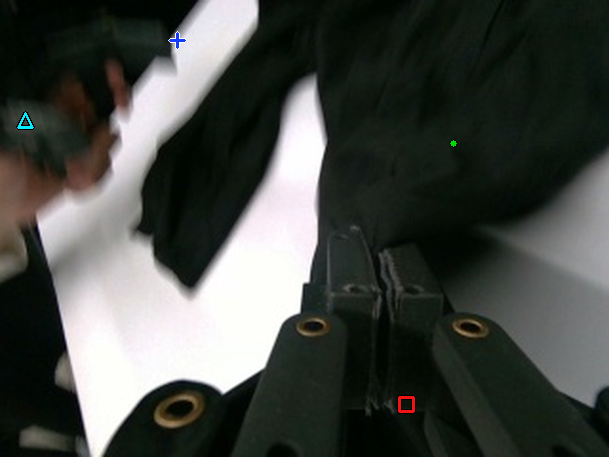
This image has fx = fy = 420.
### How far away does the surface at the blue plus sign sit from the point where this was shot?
537 mm from the camera.

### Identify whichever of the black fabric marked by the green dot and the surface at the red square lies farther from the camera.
That would be the black fabric marked by the green dot.

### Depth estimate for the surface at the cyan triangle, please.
Maybe 222 mm.

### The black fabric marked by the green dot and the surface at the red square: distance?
Roughly 133 mm in a straight line.

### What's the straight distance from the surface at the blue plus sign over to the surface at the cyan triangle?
Approximately 365 mm.

